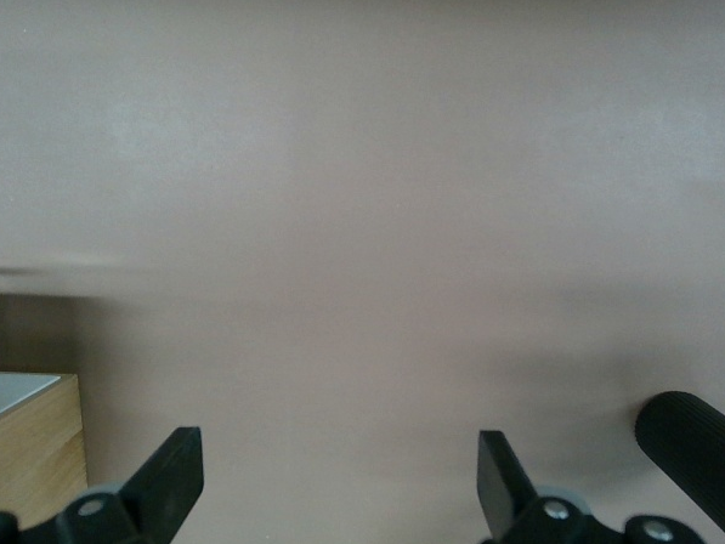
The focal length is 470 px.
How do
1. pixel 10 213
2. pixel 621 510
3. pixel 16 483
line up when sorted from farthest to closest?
pixel 621 510 → pixel 10 213 → pixel 16 483

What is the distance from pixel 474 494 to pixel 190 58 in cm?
63.3

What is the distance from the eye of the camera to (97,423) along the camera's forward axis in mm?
610

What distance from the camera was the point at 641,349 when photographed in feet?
1.85

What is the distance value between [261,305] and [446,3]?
0.40 m

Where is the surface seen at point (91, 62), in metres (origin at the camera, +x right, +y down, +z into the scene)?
(-0.304, -0.236, 0.531)

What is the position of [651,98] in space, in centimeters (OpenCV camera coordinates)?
(32.5, -19.5, 51.3)

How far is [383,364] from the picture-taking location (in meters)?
0.58

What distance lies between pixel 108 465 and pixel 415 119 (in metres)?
0.59

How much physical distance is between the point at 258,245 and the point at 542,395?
39.4cm

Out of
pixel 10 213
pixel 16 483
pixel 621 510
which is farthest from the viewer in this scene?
pixel 621 510

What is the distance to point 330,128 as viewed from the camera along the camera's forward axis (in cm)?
53.3

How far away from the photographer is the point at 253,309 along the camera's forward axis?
1.884 feet

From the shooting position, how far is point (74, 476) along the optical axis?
598 millimetres

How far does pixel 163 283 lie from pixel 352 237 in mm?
236

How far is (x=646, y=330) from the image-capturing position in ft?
1.84

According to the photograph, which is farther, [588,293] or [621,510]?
[621,510]

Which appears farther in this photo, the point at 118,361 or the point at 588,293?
the point at 118,361

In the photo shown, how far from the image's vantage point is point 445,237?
55.0 centimetres

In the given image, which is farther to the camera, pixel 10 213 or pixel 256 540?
pixel 256 540

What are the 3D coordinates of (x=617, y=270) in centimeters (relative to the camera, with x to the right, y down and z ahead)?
(30.4, -0.2, 54.8)

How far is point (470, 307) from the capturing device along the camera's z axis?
0.56 metres

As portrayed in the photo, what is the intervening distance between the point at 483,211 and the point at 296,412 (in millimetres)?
338
